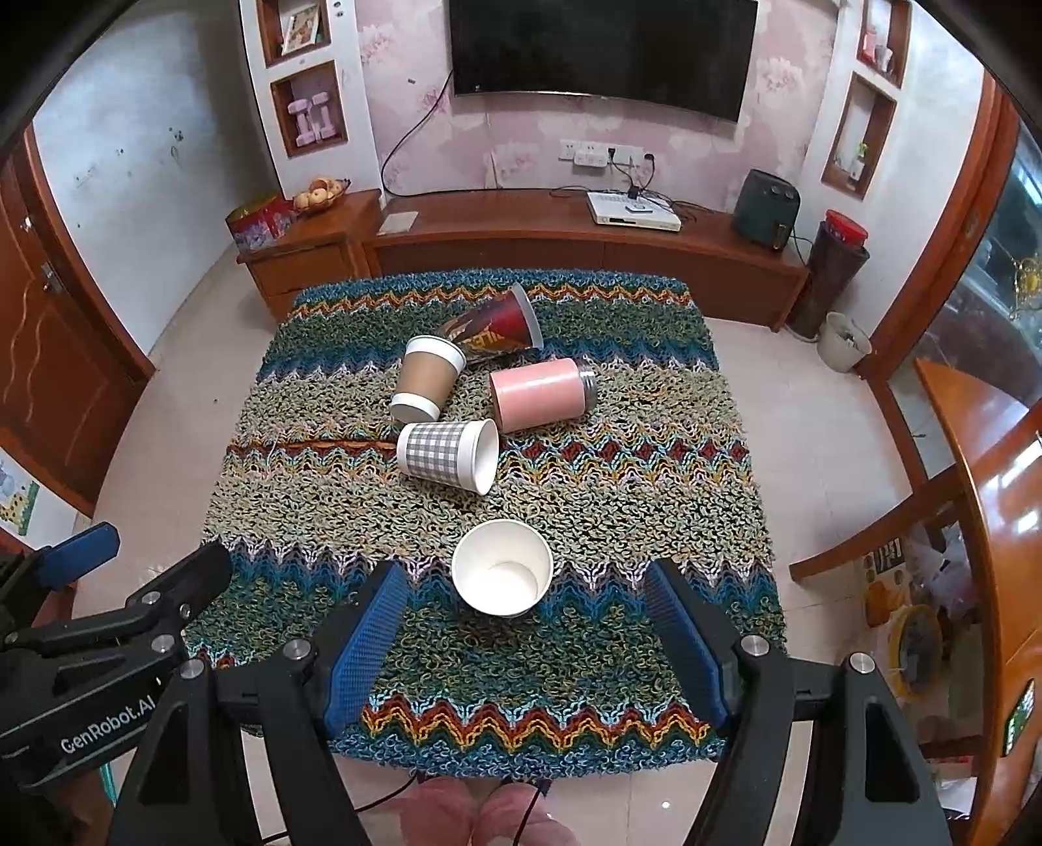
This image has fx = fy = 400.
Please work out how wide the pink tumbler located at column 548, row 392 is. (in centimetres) 6.2 centimetres
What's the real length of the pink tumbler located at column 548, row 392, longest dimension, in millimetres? 109 millimetres
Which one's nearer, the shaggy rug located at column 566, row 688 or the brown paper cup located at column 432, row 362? the shaggy rug
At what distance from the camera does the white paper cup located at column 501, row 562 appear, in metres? 0.303 metres
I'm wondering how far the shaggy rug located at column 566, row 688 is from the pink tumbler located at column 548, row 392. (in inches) 11.1 inches
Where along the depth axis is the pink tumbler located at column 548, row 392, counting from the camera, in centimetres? 39.8 centimetres
